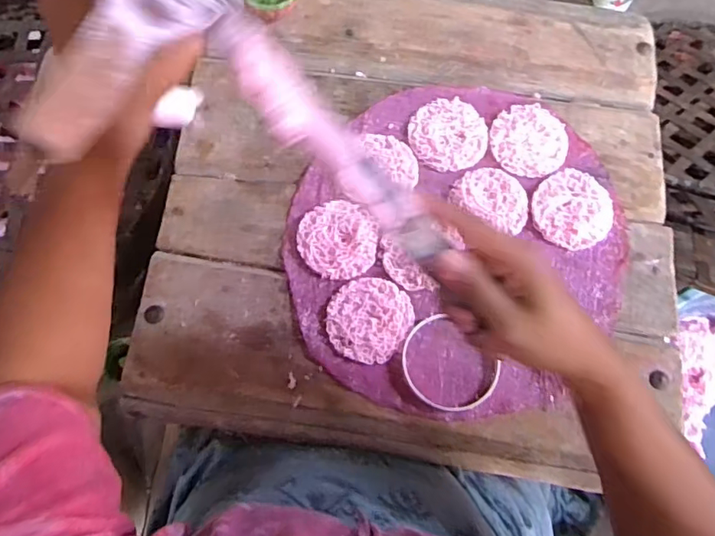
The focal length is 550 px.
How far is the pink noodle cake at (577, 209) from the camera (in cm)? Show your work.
Edges: (530, 209), (613, 209)
Physical size ≈ 8.4 cm
Size in the image = 613 - 530 = 83 px
Distance from the camera = focal length * physical size / size in the image = 550 * 8.4 / 83 = 55.7 cm
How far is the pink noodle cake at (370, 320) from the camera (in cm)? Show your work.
Edges: (324, 319), (415, 319)
Physical size ≈ 8.5 cm
Size in the image = 415 - 324 = 91 px
Distance from the camera = focal length * physical size / size in the image = 550 * 8.5 / 91 = 51.4 cm
